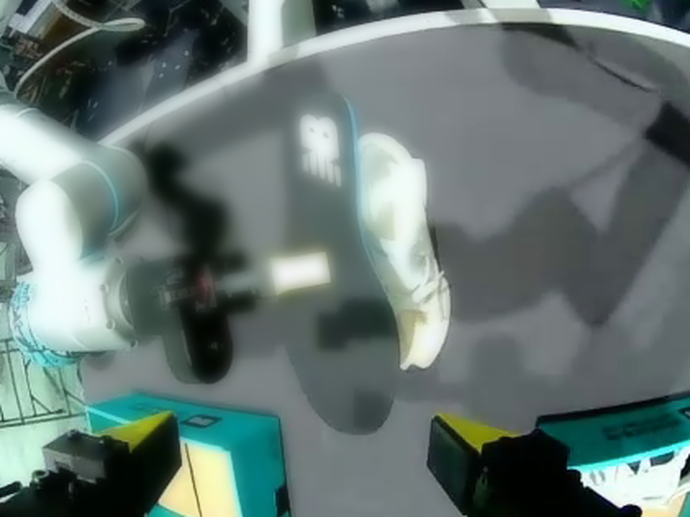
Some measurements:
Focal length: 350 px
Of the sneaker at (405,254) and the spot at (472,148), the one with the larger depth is the spot at (472,148).
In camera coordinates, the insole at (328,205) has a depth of 0.25 meters.
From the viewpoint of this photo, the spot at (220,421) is 0.47 meters away.
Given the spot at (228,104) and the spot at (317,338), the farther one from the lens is the spot at (228,104).
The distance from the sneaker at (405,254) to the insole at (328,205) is 0.11 meters.
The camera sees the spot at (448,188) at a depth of 0.46 meters.
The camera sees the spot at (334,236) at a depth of 0.25 meters.
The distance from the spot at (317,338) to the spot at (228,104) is 0.53 meters.
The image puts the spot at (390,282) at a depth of 0.37 meters.
